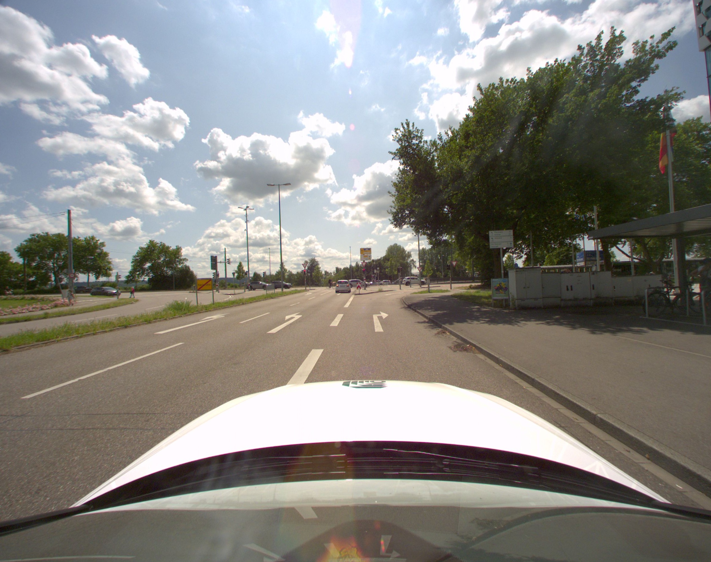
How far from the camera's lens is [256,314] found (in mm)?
11936

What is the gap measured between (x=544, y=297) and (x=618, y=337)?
527cm

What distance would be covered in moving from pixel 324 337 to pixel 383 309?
6.54 metres

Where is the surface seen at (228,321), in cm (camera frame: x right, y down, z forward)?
(-492, 154, 992)

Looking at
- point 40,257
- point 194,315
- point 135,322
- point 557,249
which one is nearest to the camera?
point 135,322

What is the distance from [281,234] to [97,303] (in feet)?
65.0

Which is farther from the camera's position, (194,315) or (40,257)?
(40,257)

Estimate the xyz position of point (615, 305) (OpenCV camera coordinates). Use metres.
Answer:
(10.00, 0.99, 10.45)

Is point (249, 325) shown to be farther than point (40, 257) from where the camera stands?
No

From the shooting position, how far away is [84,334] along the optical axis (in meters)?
7.66

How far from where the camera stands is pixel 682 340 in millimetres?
5058

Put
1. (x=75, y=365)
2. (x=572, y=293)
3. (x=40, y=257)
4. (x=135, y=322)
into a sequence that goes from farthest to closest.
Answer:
(x=40, y=257) > (x=572, y=293) > (x=135, y=322) > (x=75, y=365)

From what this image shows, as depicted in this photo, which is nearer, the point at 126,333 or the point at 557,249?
the point at 126,333

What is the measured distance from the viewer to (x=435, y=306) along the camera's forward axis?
12.8m

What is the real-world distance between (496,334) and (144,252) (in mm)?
93916

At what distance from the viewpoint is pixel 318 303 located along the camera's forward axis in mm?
17710

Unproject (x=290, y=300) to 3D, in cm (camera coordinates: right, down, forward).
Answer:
(-522, 159, 1997)

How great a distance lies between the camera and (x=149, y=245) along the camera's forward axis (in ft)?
245

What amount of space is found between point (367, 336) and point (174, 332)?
593 centimetres

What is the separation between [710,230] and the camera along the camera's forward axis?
716 cm

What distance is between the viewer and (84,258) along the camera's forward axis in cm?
7545

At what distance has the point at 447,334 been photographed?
7.25 metres

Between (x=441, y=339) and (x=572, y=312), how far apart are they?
5.84m
